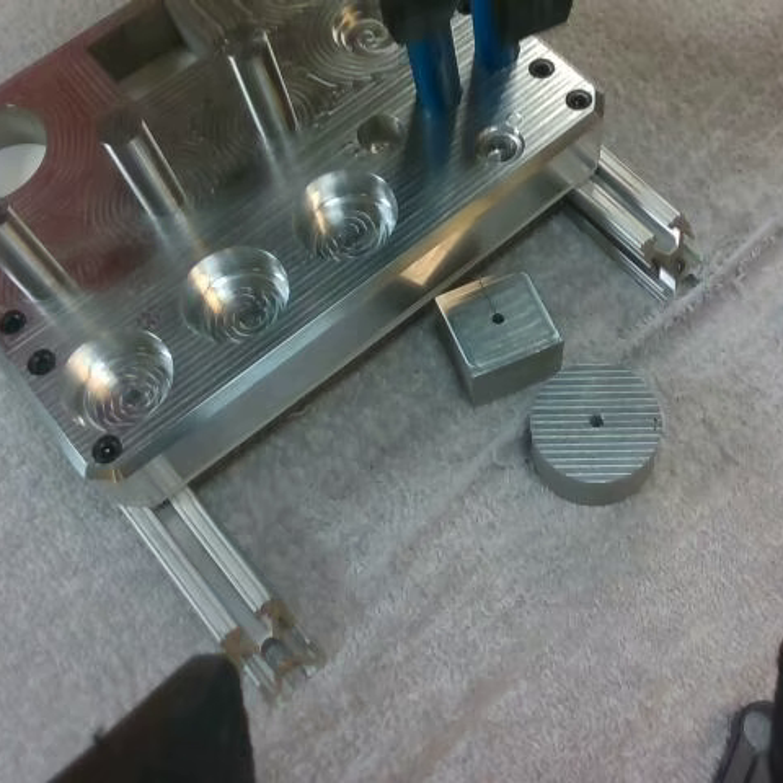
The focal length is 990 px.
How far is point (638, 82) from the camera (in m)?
0.471
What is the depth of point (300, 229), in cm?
38.3
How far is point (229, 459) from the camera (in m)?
0.408
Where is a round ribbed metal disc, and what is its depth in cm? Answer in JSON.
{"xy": [594, 426], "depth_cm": 37.4}
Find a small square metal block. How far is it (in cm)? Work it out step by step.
Pixel: (493, 336)
Endpoints: (478, 281), (523, 389)
Size in the image = sqrt((523 - 478)^2 + (389 - 281)^2) = 117 px
Real size: about 4.8 cm
Distance = focal length * real size / size in the image = 990 * 4.8 / 117 = 40.6 cm
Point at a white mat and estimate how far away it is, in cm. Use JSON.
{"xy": [418, 622], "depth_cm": 37.5}
